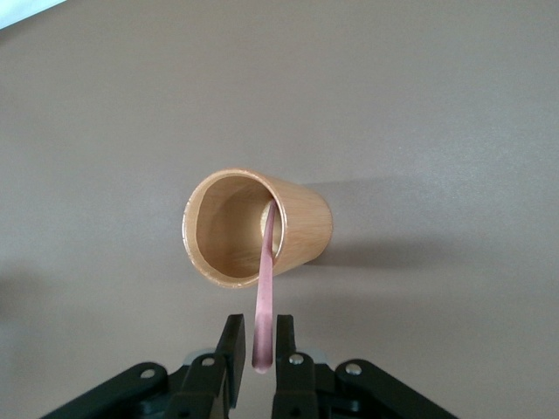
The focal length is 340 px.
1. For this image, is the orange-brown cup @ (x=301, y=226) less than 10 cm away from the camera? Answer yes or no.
no
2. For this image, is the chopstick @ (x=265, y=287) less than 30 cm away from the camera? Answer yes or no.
yes
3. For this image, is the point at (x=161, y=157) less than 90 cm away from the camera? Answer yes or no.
yes
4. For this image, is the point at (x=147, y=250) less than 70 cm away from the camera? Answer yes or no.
yes
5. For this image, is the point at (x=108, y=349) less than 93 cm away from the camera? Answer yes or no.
yes
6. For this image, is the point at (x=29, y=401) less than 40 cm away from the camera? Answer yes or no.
no
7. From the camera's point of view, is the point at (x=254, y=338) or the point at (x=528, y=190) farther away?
point at (x=528, y=190)
